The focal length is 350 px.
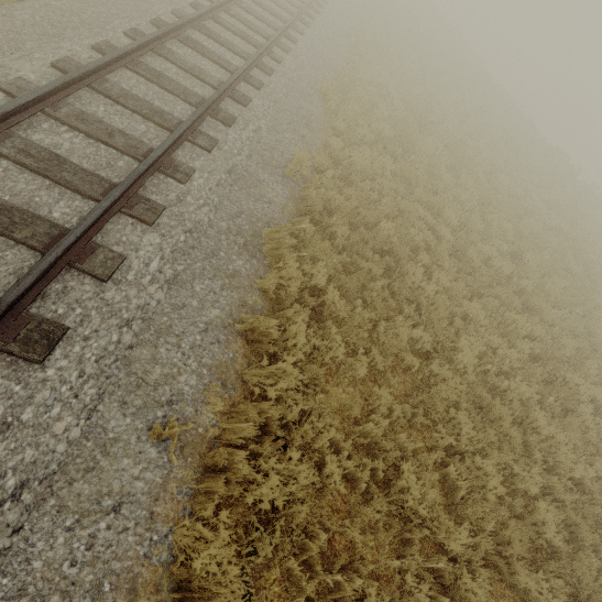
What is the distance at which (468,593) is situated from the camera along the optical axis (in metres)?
3.85

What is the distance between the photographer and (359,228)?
8.26 m

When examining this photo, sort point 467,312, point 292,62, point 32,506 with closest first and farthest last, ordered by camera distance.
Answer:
point 32,506 < point 467,312 < point 292,62

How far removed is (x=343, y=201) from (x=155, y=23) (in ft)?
17.7

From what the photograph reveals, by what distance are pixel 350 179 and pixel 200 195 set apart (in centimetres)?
470

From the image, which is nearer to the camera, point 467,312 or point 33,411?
point 33,411

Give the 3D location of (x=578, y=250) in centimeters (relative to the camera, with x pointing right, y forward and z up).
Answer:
(1055, 1295, 190)

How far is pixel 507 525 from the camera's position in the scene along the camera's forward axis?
5.01 metres

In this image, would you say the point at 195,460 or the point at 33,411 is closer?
the point at 33,411

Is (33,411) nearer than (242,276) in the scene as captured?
Yes

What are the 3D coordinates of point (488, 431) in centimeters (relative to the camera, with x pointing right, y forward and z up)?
(296, 529, -207)

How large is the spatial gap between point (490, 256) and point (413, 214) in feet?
10.3

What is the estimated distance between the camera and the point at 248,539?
346 centimetres

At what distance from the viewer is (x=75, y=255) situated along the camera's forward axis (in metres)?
3.95

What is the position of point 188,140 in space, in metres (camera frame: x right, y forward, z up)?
(-1.84, 6.11, 2.64)

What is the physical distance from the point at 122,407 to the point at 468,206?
11.3 metres

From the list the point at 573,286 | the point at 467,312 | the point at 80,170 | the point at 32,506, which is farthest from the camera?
the point at 573,286

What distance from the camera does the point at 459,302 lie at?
7.59 metres

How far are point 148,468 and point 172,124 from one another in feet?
17.5

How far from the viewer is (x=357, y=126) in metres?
11.6

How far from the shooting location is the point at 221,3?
9911mm

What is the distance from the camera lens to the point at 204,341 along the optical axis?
4245mm

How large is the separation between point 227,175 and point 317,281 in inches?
93.3
